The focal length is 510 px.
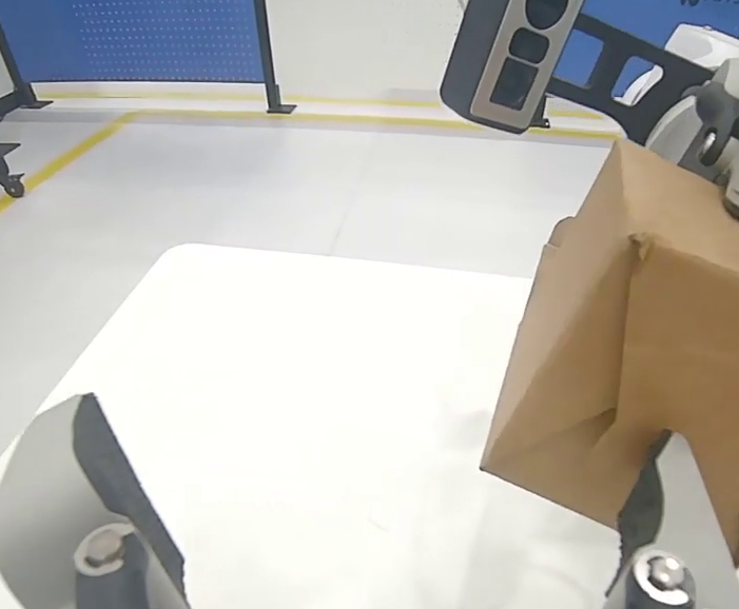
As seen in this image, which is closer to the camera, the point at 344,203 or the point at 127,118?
the point at 344,203

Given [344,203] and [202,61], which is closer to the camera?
[344,203]

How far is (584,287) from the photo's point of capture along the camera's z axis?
11.3 cm

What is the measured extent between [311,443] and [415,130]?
2.74 m

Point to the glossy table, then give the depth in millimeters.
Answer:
[251,338], 497 millimeters

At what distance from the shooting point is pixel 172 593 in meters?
0.07

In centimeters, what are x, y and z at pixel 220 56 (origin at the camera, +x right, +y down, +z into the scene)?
(-81.0, -134.0, 306.1)

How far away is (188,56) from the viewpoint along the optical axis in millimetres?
3083

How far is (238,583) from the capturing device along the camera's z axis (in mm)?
295

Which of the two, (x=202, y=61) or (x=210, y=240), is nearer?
(x=210, y=240)

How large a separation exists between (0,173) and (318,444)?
8.060 feet

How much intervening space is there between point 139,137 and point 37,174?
568 millimetres

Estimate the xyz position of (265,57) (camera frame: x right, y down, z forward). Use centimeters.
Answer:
(-55.8, -131.2, 300.9)

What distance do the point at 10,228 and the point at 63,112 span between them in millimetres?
1510

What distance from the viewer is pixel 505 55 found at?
0.695 ft

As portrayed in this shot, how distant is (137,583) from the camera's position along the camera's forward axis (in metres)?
0.07

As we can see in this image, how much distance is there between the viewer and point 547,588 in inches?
11.58

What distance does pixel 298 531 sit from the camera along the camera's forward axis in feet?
1.07
